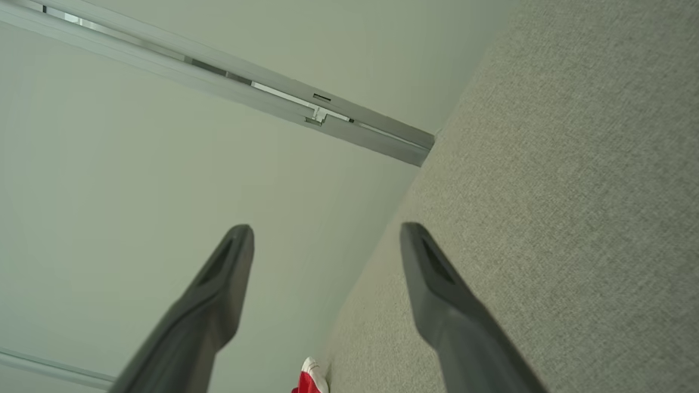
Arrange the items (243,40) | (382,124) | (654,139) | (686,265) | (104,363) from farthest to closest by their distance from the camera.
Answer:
1. (104,363)
2. (382,124)
3. (243,40)
4. (654,139)
5. (686,265)

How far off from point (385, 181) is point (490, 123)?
0.440 m

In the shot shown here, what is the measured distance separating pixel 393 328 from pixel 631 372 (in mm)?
212

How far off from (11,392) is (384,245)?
3.940 ft

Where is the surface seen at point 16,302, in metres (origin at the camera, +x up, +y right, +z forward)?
(-0.262, -0.818, 0.816)

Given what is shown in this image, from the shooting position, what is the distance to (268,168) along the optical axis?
726mm

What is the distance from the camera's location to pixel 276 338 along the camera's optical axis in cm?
92.7

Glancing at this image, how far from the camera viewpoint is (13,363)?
87.6cm

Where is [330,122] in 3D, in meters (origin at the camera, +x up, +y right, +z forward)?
(0.138, -0.036, 0.697)

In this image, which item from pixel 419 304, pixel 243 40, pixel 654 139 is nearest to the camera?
pixel 419 304

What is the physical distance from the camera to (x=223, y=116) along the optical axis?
0.674 metres

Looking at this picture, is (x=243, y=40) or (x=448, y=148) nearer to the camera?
(x=448, y=148)

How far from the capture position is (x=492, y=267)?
253 millimetres

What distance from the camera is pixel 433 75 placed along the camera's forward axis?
66.5 centimetres

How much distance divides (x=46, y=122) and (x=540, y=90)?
0.790 m

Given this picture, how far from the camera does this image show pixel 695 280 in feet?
0.494

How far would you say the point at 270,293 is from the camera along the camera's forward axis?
33.91 inches

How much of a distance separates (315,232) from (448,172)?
479mm

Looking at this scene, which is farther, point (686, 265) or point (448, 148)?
point (448, 148)

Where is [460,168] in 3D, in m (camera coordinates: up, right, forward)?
(0.025, 0.098, 0.343)

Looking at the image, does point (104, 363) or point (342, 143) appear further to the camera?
point (104, 363)

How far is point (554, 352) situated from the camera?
193 millimetres

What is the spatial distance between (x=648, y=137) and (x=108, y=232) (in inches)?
34.72
